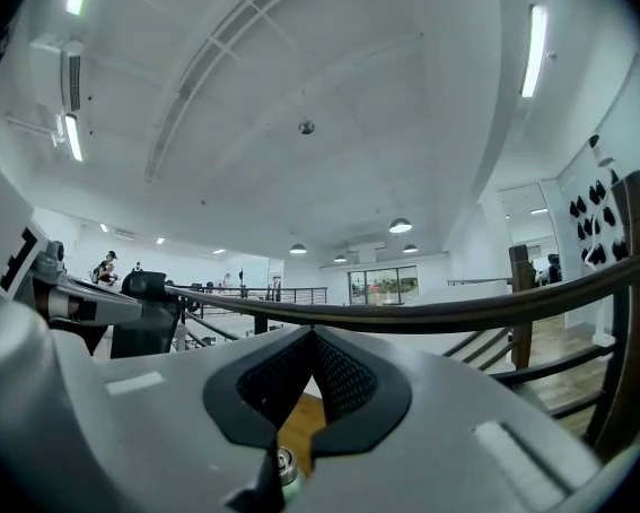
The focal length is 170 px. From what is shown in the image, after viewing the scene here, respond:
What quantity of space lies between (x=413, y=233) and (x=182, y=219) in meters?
7.151

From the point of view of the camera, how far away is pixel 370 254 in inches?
236.61

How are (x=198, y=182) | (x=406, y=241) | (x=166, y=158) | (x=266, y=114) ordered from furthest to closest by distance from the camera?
1. (x=406, y=241)
2. (x=198, y=182)
3. (x=166, y=158)
4. (x=266, y=114)

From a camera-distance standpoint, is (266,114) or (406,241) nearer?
(266,114)

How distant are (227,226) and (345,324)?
4.721 meters

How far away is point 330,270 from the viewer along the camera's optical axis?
639.7 cm

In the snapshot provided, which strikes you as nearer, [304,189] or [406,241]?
[304,189]

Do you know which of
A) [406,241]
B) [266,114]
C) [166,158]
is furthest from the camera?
[406,241]

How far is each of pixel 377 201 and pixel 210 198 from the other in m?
4.437

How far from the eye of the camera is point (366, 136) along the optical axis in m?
2.451

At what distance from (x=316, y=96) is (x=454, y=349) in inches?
134.39

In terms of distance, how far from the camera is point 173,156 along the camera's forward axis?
2.366 m

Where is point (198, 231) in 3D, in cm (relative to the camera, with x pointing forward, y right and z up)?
(380.2, -314.8, 61.8)

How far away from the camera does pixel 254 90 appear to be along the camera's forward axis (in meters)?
1.599

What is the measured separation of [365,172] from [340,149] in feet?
2.711

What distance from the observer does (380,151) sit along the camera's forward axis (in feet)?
9.109

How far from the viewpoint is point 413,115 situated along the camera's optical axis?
198.2cm

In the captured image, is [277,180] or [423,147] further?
[277,180]

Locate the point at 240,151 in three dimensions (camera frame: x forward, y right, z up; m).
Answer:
(2.656, -1.467, 1.926)

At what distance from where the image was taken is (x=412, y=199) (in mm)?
4221

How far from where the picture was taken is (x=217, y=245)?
4266mm

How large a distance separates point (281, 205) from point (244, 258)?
93.47 inches

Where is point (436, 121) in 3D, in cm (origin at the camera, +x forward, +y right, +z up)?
(200.7, 194.2, 217.4)
